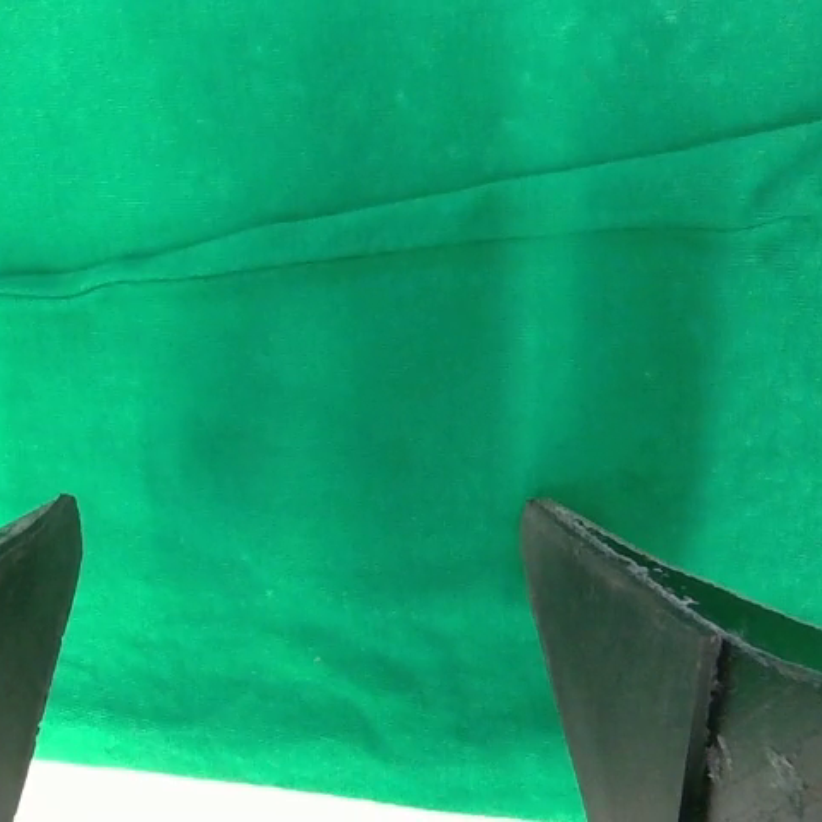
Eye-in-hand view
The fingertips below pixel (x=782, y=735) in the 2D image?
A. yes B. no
B

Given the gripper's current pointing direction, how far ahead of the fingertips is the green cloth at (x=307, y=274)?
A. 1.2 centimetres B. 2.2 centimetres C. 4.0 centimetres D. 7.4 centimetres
C

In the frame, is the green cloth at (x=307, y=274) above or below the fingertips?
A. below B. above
B

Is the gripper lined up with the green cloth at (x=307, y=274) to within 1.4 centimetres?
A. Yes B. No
B

